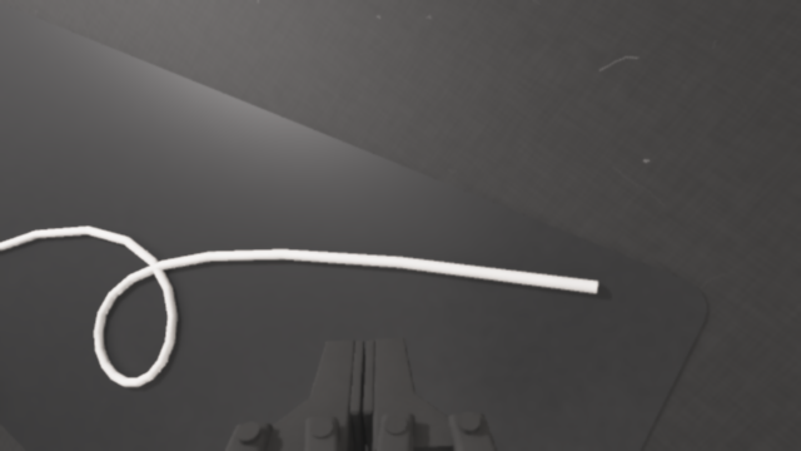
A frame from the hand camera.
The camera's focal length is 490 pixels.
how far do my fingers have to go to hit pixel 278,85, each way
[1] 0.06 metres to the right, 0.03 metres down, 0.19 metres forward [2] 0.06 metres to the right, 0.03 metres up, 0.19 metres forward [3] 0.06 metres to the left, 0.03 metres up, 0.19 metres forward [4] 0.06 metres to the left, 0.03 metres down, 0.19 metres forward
3
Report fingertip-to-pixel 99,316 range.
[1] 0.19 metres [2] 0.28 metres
2
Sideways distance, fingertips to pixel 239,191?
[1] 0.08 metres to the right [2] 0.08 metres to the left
2
